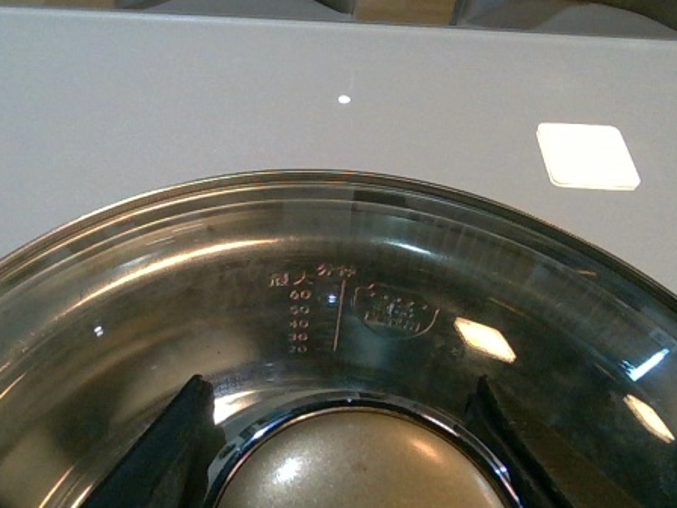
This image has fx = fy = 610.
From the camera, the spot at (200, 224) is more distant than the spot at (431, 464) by 10.1 cm.
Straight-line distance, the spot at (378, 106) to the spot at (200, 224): 31.7 cm.
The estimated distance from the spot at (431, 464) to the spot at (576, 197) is 37.9 cm.
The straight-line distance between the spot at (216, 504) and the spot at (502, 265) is 13.2 cm.
